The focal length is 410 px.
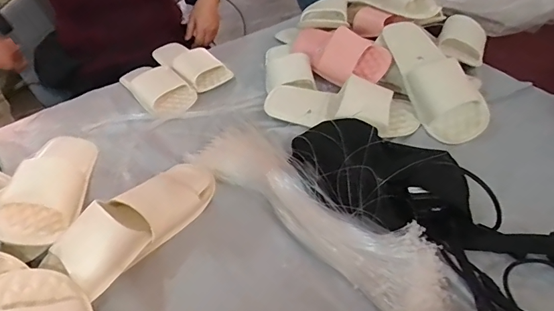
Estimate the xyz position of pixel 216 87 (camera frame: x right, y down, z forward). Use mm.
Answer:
(-127, -142, 862)

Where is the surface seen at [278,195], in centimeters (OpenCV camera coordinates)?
(0.2, 5.7, 59.1)

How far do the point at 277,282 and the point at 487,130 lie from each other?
0.441m

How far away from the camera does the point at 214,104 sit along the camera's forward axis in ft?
2.686

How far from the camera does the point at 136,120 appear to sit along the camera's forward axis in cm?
80.5

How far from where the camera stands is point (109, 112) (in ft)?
2.757

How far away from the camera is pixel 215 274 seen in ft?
1.797

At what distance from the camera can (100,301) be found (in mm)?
527

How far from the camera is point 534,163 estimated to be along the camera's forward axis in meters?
0.629

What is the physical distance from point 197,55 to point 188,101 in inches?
5.54

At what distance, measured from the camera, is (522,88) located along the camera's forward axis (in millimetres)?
766

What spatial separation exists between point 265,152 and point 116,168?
253mm

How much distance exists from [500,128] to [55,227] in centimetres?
70.7

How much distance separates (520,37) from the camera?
90.0 cm

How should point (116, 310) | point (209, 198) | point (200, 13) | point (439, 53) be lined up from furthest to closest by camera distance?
point (200, 13), point (439, 53), point (209, 198), point (116, 310)

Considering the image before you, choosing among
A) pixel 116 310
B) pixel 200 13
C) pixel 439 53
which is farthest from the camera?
pixel 200 13

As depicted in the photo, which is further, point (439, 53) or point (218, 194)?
point (439, 53)

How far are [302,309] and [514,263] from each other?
266mm

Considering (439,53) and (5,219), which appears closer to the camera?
(5,219)

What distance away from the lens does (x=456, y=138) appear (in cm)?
69.3

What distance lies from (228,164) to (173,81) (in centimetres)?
28.6

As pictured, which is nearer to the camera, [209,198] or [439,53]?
[209,198]

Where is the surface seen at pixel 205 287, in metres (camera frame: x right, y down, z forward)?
(-0.093, 0.170, 0.537)
